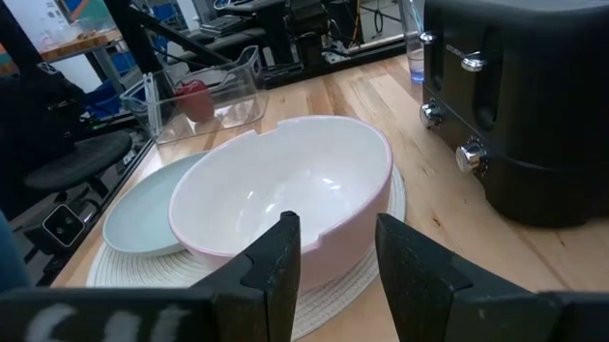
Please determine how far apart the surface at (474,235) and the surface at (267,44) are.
I get 108.2 cm.
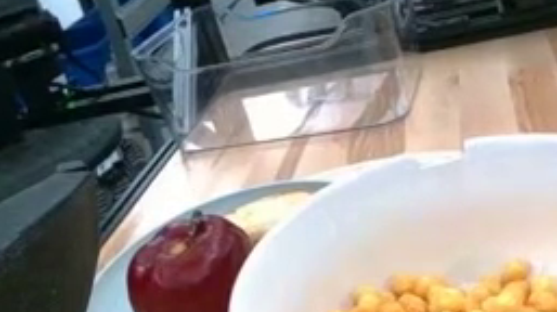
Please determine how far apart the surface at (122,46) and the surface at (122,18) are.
I get 8.8 cm.
